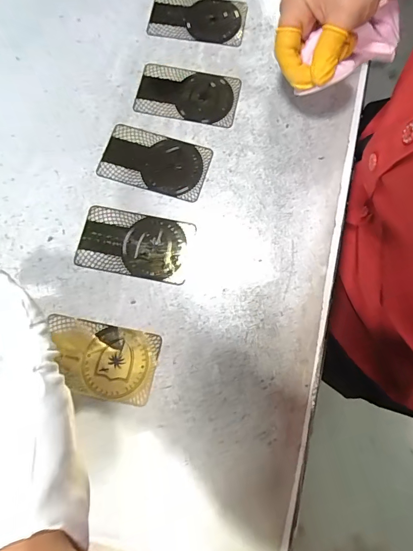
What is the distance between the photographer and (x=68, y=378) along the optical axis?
29.5 centimetres

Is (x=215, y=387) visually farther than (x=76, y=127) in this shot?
No

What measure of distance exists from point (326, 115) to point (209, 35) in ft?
0.42

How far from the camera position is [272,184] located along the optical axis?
0.30 metres

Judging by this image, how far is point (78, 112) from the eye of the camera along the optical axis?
0.33m

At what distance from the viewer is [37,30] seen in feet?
1.11

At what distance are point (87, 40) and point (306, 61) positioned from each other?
0.670 feet

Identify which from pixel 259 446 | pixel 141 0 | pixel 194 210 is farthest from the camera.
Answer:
pixel 141 0

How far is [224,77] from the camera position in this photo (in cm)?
31.5

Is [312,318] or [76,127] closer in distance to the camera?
[312,318]

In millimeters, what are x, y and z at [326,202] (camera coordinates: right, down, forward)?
(97, -59, 292)

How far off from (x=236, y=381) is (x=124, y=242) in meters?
0.13

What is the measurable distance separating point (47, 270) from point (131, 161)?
106 millimetres

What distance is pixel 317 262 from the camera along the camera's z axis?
11.28 inches

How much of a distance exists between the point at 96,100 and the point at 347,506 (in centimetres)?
107.8

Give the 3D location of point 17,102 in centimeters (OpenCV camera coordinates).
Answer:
(-16.2, -15.1, 33.3)

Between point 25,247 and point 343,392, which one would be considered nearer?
point 25,247

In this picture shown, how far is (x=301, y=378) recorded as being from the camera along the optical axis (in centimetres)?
27.8

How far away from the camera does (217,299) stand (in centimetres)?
29.3

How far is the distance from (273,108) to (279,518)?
0.992 feet

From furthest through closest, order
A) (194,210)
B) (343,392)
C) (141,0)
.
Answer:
(343,392)
(141,0)
(194,210)

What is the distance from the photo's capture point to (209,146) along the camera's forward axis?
308 millimetres

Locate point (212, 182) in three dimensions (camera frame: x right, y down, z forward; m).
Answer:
(0.005, -0.076, 0.304)
